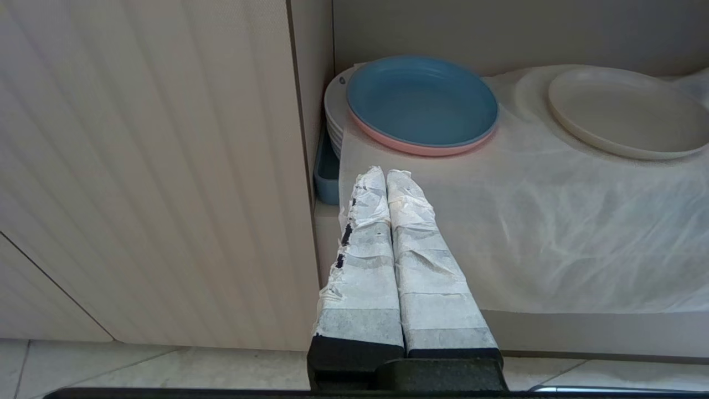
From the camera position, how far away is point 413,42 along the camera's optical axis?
2.037ft

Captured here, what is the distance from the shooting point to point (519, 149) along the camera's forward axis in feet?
1.39

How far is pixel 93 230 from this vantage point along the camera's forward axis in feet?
1.39

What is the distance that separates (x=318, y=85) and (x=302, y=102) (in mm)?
118

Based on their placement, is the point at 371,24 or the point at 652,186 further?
the point at 371,24

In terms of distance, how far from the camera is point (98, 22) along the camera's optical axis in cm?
25.7

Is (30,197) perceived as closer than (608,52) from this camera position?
Yes

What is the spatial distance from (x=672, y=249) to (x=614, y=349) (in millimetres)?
323

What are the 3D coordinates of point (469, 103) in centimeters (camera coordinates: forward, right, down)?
(47.1, 14.8, -13.1)

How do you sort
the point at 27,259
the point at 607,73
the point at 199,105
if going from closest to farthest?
the point at 199,105 → the point at 27,259 → the point at 607,73

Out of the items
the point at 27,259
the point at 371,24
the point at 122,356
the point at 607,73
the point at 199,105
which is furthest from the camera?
the point at 122,356

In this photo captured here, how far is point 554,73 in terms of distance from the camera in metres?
0.54

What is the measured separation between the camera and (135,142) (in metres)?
0.33

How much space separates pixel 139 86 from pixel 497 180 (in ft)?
1.17

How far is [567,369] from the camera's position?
2.278 feet

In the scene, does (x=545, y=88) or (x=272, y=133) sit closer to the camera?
(x=272, y=133)

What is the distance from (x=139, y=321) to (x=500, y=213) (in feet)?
1.94

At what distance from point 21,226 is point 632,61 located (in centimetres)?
94.2

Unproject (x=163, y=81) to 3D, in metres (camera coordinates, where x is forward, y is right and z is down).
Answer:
(0.283, -0.155, -0.097)

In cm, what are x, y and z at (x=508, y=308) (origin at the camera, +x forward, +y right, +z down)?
(51.1, 21.7, 15.1)

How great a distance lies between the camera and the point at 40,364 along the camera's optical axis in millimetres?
691

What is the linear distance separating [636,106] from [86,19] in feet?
2.04

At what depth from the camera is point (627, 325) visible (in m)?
0.59
